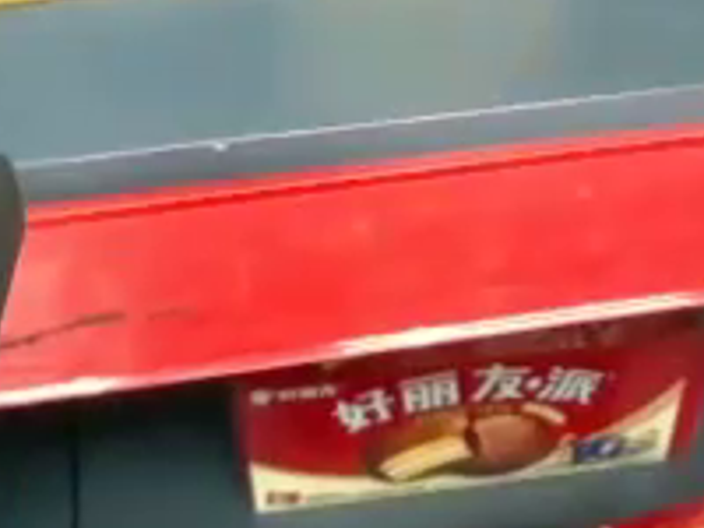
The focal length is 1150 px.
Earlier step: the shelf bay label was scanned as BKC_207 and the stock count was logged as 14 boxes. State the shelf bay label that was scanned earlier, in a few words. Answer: Shelf bay BKC_207
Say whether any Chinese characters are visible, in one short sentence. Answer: Yes, large Chinese characters are visible.
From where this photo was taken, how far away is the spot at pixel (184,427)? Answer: 61.8 centimeters
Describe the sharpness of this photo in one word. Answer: Blurry
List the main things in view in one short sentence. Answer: There is a long red strip along a grey shelf, a red snack box below it, and part of a dark object at the left edge.
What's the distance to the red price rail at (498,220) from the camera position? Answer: 23.5 centimeters
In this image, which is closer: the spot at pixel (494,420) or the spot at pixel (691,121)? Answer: The spot at pixel (691,121)
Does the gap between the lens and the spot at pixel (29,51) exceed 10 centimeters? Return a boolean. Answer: True
